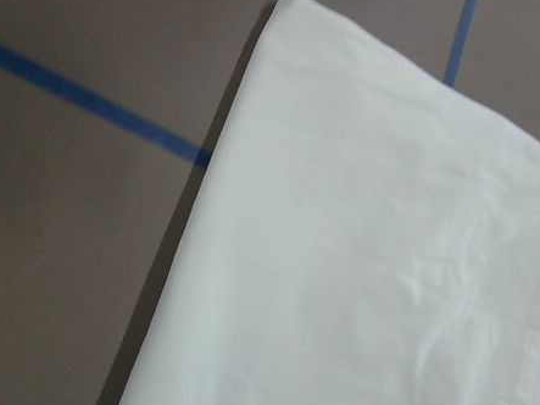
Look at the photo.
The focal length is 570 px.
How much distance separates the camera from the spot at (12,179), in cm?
24.9 centimeters.
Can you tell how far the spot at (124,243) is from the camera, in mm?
271 millimeters.
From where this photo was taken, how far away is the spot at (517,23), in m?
0.431 meters.
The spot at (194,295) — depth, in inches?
11.3 inches.
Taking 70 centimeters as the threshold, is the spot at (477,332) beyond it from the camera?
No.
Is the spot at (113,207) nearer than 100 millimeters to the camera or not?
No.
